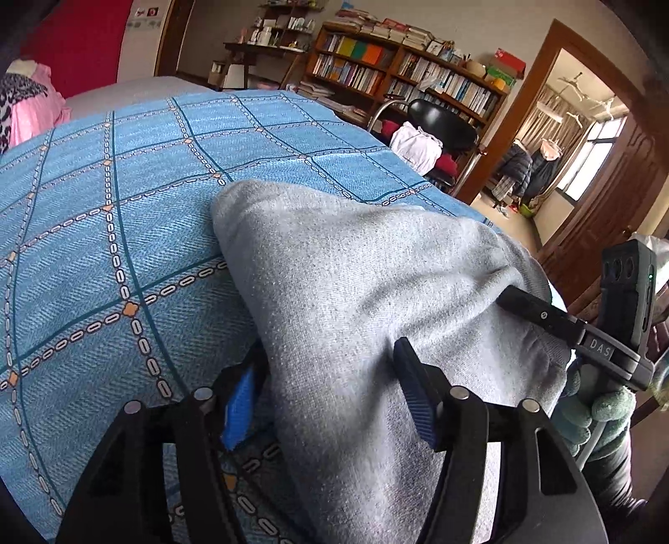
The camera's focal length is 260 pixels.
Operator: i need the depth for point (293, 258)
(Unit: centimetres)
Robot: 12.3 cm.
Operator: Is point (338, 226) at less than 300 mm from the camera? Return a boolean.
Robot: True
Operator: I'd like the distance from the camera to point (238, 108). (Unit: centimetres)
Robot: 39.2 cm.
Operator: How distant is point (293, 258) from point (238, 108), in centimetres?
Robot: 44.1 cm.
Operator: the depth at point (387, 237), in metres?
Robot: 0.156 m.
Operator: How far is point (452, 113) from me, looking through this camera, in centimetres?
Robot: 113.5 cm.
